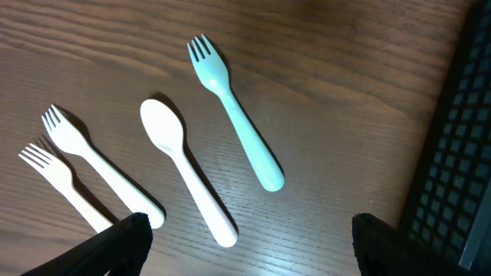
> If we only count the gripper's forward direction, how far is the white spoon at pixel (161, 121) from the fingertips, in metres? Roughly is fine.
0.14
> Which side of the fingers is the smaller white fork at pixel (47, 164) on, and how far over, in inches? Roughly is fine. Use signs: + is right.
-8
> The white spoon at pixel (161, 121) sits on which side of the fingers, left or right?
left
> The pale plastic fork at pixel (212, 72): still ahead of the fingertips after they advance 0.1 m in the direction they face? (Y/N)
Y
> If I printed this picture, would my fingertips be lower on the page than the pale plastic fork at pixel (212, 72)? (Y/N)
Y
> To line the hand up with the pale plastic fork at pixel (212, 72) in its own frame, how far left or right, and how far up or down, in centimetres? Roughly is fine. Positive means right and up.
(-3, 3)
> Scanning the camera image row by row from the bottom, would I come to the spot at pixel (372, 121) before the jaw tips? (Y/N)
N
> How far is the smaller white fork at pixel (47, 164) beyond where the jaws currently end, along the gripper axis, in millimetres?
140
